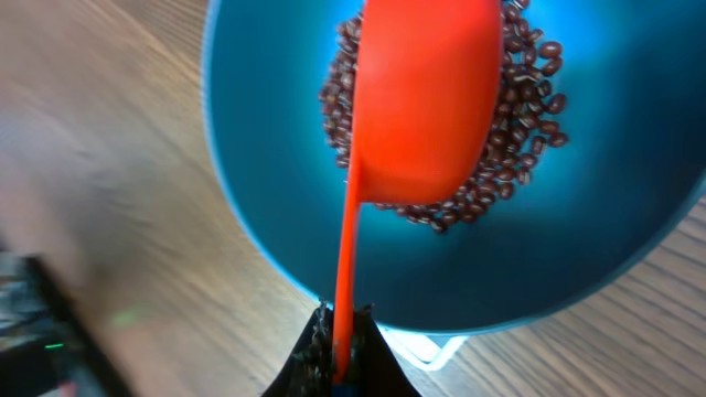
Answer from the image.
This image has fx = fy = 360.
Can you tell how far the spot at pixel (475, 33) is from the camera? Approx. 0.088 meters.
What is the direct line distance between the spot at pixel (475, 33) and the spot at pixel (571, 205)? Approx. 0.079 meters.
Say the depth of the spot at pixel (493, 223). Approx. 0.153 meters.
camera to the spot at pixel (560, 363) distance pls Approx. 0.190 meters.
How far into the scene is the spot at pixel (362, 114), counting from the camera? Approx. 0.091 meters.
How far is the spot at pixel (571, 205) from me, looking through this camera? Approx. 0.130 meters.
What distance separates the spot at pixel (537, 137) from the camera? Approx. 0.142 meters.
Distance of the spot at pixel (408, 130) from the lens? Approx. 0.091 meters.
